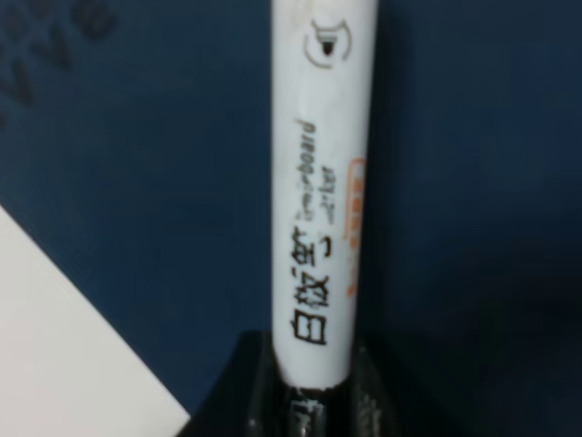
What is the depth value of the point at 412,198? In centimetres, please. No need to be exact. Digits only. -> 14
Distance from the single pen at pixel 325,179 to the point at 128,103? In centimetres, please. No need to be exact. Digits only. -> 7
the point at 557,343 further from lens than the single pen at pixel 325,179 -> Yes
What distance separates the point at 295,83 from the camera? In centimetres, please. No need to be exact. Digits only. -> 9
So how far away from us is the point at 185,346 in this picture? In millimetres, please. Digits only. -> 168
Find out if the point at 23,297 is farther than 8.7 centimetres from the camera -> Yes
